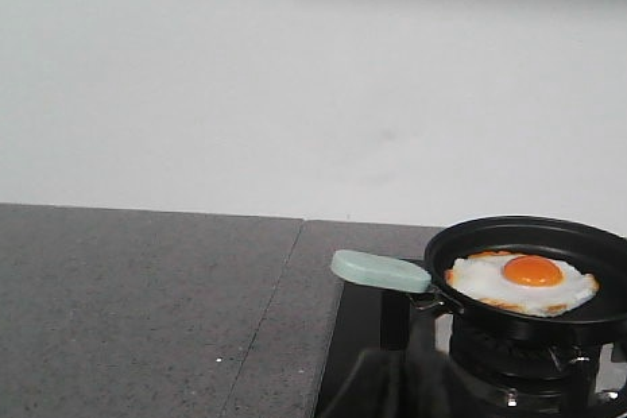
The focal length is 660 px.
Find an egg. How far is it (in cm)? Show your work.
Pixel: (540, 286)
Opposite edges: (450, 268), (592, 296)
Apparent size = √((592 − 450)² + (296 − 268)²) = 145 px
True size ≈ 10.1 cm
Depth = focal length × true size ÷ apparent size = 660 × 10.1 ÷ 145 = 46.0 cm
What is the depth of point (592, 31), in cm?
66.3
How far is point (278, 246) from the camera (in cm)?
67.9
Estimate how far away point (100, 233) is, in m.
0.681
